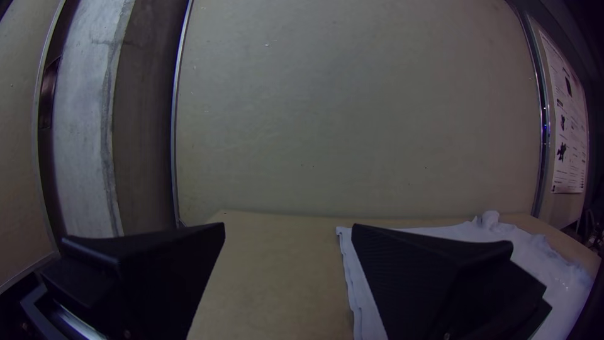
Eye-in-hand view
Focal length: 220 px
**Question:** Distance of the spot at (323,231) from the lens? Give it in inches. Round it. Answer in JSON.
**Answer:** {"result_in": 18}

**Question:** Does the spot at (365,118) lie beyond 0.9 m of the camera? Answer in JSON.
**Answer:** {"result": false}

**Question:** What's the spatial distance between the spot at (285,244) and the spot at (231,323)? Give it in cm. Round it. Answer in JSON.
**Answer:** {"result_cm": 21}

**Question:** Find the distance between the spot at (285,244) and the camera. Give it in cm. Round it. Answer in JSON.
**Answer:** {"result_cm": 39}

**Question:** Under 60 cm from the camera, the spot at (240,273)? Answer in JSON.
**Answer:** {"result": true}

